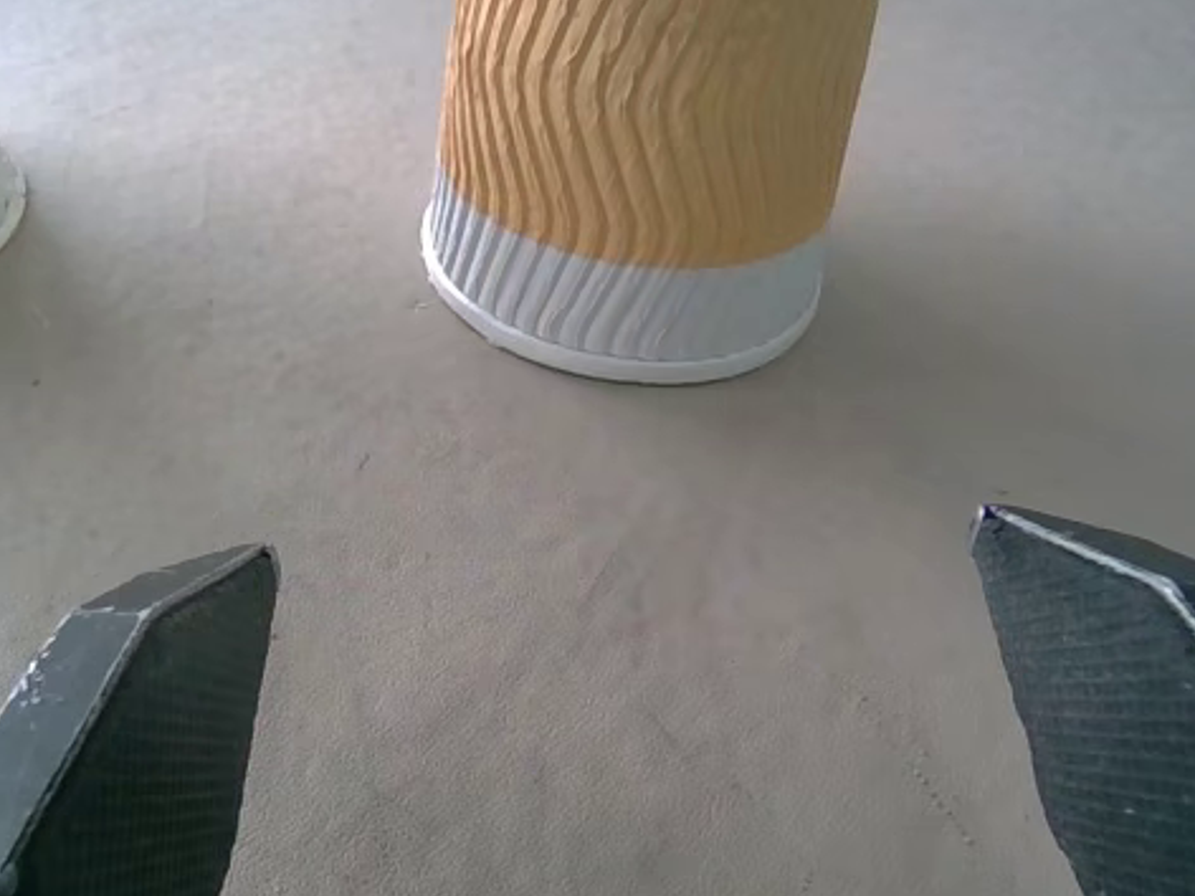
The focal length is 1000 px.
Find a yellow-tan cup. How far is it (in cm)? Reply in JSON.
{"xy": [656, 62], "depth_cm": 13.9}
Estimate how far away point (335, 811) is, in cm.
12.2
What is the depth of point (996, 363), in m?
0.180
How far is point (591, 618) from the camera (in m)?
0.142
